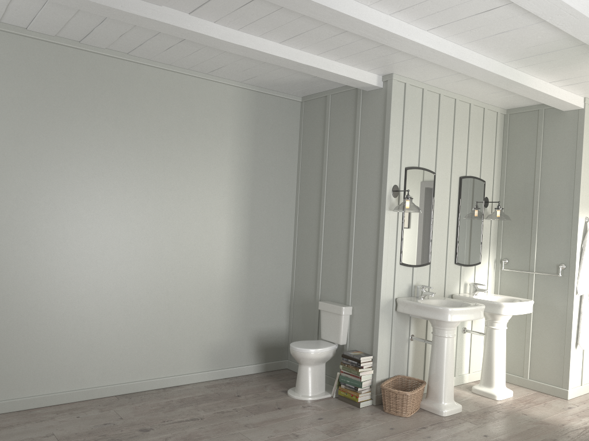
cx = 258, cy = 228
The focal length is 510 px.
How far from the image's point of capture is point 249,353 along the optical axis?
194 inches

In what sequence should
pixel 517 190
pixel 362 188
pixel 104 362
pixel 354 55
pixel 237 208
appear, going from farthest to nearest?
pixel 517 190, pixel 237 208, pixel 362 188, pixel 104 362, pixel 354 55

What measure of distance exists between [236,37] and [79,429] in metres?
2.88

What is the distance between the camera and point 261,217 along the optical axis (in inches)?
195

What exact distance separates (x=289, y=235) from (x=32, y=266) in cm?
244

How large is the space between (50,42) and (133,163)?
1068 mm

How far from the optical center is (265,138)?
495 cm

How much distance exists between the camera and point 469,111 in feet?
16.0

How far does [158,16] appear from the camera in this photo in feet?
10.2

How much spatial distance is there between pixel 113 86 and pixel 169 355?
7.57ft

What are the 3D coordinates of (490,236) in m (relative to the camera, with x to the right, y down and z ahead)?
(2.36, 0.09, 5.18)

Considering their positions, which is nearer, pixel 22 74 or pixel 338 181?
pixel 22 74

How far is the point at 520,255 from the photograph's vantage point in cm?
508

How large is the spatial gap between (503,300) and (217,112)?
10.6 feet

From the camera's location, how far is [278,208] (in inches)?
199

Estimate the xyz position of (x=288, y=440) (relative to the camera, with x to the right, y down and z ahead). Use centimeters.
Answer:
(20, 145, 347)

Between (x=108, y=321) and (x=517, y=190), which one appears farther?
(x=517, y=190)

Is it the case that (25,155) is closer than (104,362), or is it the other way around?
(25,155)

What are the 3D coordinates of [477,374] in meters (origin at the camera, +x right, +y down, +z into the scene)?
(2.20, 1.48, 5.13)

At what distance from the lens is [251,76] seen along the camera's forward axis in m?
4.52

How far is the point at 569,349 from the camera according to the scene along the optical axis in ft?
15.4

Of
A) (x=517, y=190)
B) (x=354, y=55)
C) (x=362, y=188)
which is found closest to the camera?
(x=354, y=55)

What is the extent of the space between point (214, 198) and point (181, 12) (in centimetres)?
180
